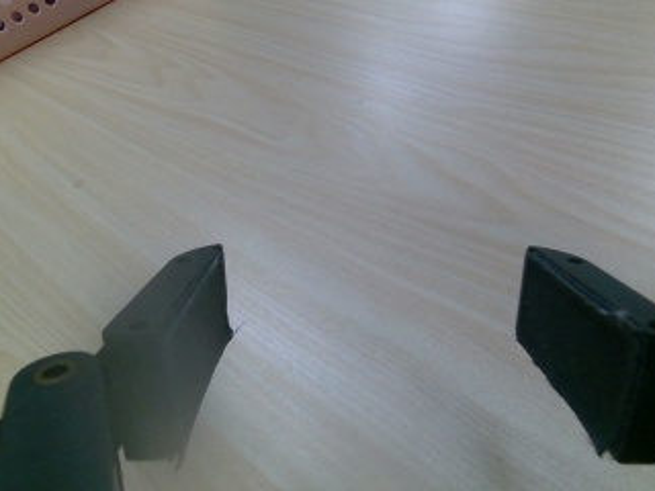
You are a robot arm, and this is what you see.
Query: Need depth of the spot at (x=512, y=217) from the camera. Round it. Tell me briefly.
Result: The spot at (x=512, y=217) sits 18 cm from the camera.
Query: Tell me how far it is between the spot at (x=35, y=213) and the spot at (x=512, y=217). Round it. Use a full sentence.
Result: distance from the spot at (x=35, y=213) to the spot at (x=512, y=217) is roughly 24 cm
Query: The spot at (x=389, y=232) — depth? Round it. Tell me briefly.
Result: The depth of the spot at (x=389, y=232) is 19 cm.
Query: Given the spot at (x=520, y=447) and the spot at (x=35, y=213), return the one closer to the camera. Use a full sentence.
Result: Between the spot at (x=520, y=447) and the spot at (x=35, y=213), the one that comes first in depth is the spot at (x=520, y=447).
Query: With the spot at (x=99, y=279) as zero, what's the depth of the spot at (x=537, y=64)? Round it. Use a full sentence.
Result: How much farther the spot at (x=537, y=64) is than the spot at (x=99, y=279) from the camera: 5 cm.
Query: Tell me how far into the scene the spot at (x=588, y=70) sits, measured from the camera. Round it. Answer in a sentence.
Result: The distance from the camera to the spot at (x=588, y=70) comes out to 23 cm.
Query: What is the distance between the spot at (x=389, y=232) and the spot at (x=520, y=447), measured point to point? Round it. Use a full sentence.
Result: Measured in 3D, the distance from the spot at (x=389, y=232) to the spot at (x=520, y=447) is 9 cm.
